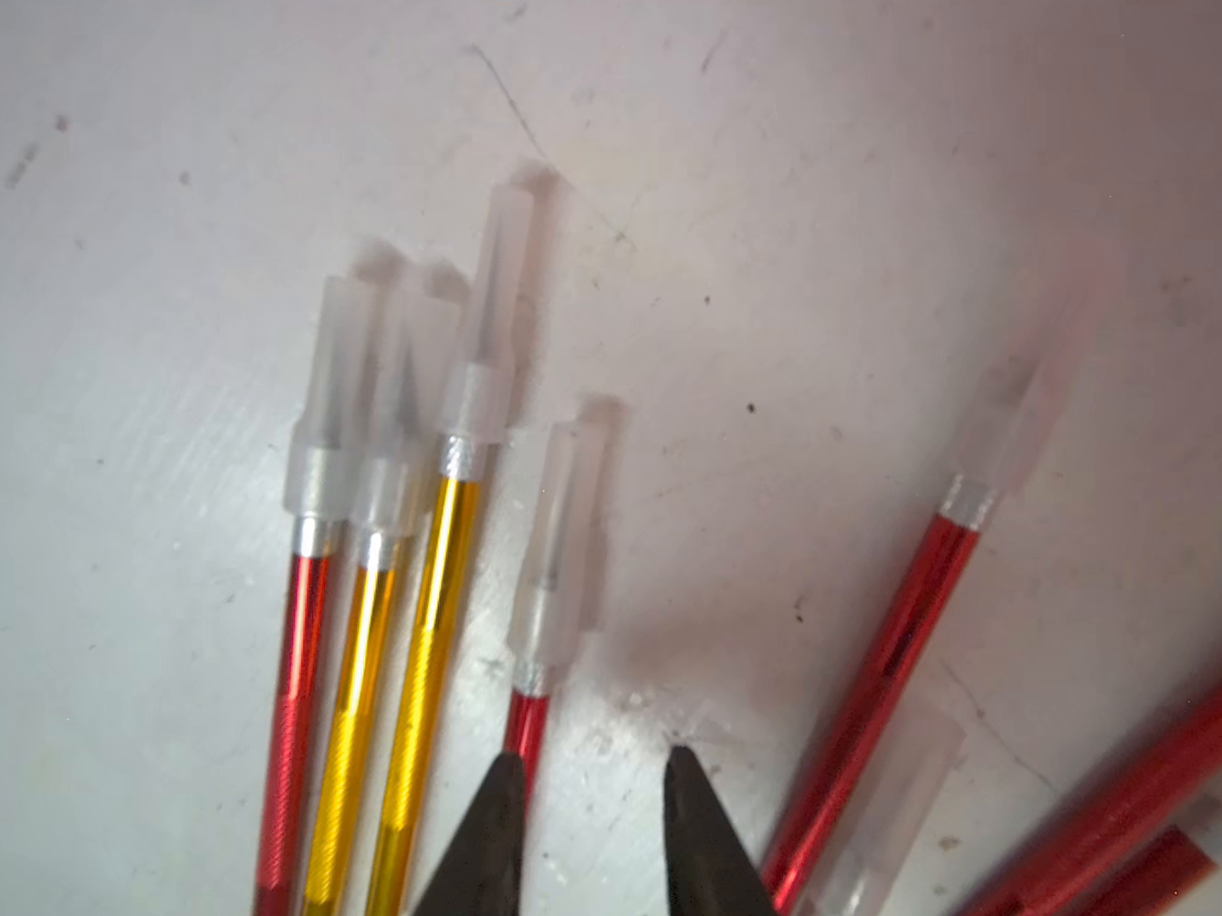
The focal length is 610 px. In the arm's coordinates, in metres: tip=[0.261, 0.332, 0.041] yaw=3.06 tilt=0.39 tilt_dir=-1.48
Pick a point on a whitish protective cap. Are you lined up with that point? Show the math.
Whitish protective cap: pixel (479, 388)
Where the gripper would land: (611, 696)
Error right in the picture: about -0.026 m
Error up in the picture: about 0.057 m
Picture right, in the arm's axes = (cos(yaw), sin(yaw)) = (cos(3.06), sin(3.06)) = (-0.997, 0.082)
Picture up, in the arm's axes = (-sin(yaw), cos(yaw)) = (-0.082, -0.997)
Move = error right * picture right + error up * picture up = -0.026 * (-0.997, 0.082) + 0.057 * (-0.082, -0.997) = (0.021, -0.059) m
Target = tip + move = (0.261, 0.332) + (0.021, -0.059) = (0.282, 0.273) m
Distance to move = sqrt(0.021^2 + (-0.059)^2) = 0.063 m
Lined up (within 0.02 m)? 0.063 >= 0.02, so no
